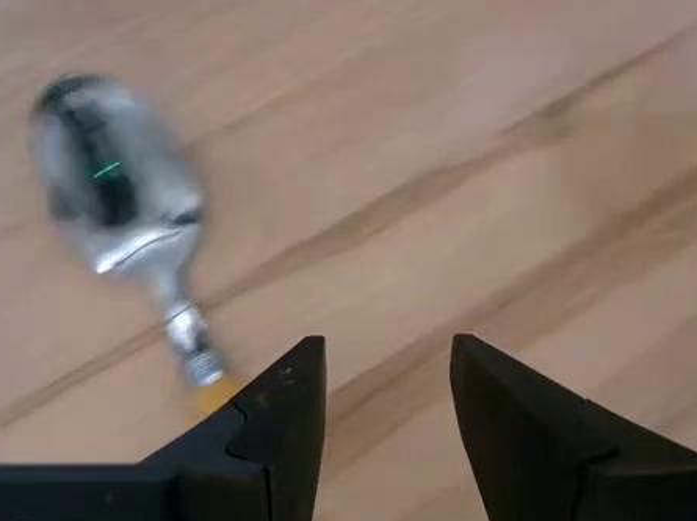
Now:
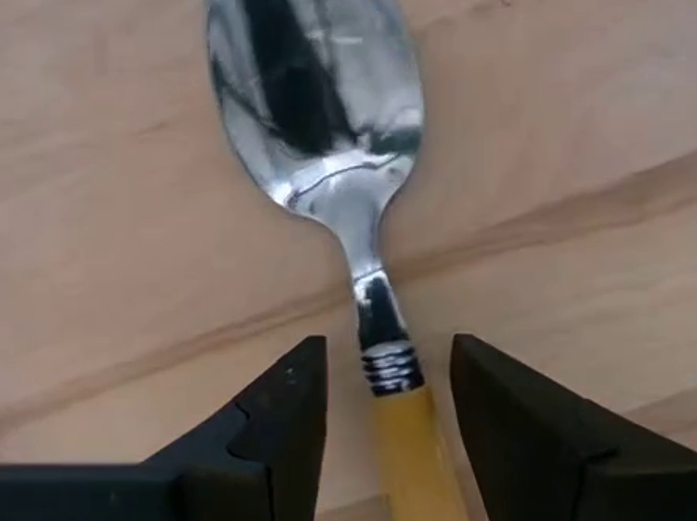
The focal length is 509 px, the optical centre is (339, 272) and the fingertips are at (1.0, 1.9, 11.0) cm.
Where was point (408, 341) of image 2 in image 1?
[211, 351]
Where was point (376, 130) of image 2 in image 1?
[168, 216]
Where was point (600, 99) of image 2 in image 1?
[319, 173]
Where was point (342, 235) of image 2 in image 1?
[155, 288]
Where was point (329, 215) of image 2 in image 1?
[144, 275]
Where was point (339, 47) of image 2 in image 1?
[140, 159]
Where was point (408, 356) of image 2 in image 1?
[209, 362]
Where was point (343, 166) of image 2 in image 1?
[150, 239]
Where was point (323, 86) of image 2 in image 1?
[132, 187]
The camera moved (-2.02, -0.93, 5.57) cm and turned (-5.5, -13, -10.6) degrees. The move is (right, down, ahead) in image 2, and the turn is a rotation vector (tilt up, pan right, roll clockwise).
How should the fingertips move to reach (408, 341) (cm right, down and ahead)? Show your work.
In image 1: (211, 351)
Lens distortion: small
Corrected for the turn = (211, 351) rotated by (5.5, 13, 10.6) degrees = (322, 287)
Parallax in x = 322 - 408 = -86 px
Pixels from centre = 322 - 339 = -17 px
Depth = (focal length * move right - pixels from centre * move ahead) / parallax = (509 * (-2.02) - (-17) * 5.57) / (-86) = (-1028.18 - (-94.69)) / (-86) = -933.49 / (-86) = 10.9 cm
Right of the camera = (x - centre x) * depth / focal length = (408 - 339) * 10.9 / 509 = 1.5 cm
Down from the camera = (y - centre y) * depth / focal length = (341 - 272) * 10.9 / 509 = 1.5 cm
Offset = (right, down, depth) - fingertips = (1.5, 1.5, 10.9) - (1.0, 1.9, 11.0) = (0.5, -0.4, -0.1) cm
Is that point where the fingertips would close? yes
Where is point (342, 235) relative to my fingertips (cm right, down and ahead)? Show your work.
In image 1: (155, 288)
Lens distortion: small
Corrected for the turn = (155, 288) rotated by (5.5, 13, 10.6) degrees = (281, 217)
Parallax in x = 281 - 342 = -61 px
Pixels from centre = 281 - 339 = -58 px
Depth = (focal length * move right - pixels from centre * move ahead) / parallax = (509 * (-2.02) - (-58) * 5.57) / (-61) = (-1028.18 - (-323.06)) / (-61) = -705.12 / (-61) = 11.6 cm
Right of the camera = (x - centre x) * depth / focal length = (342 - 339) * 11.6 / 509 = 0.1 cm
Down from the camera = (y - centre y) * depth / focal length = (235 - 272) * 11.6 / 509 = -0.8 cm
Offset = (right, down, depth) - fingertips = (0.1, -0.8, 11.6) - (1.0, 1.9, 11.0) = (-0.9, -2.7, 0.6) cm
Is that point where the fingertips would close? no
